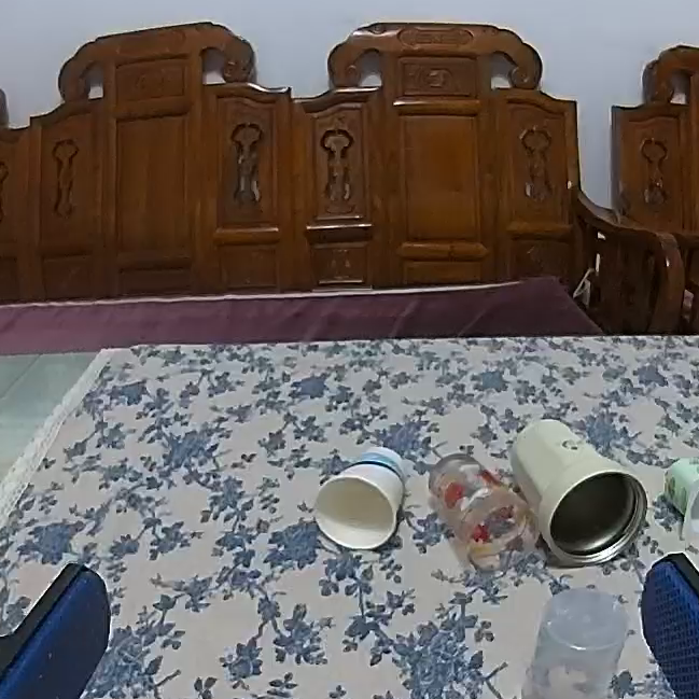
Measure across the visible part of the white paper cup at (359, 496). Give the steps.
Actual span ≈ 6.8 cm
Edges: (321, 487), (399, 506)
Apparent span = √((399 - 321)² + (506 - 487)²) = 80 px
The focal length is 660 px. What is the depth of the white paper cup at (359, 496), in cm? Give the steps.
Depth = focal length × actual span / apparent span = 660 × 6.8 / 80 = 56.1 cm
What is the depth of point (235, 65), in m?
1.483
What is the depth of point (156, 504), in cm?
61.3
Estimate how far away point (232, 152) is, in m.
1.532
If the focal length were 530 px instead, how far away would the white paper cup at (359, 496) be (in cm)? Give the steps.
Depth = focal length × actual span / apparent span = 530 × 6.8 / 80 = 45.0 cm
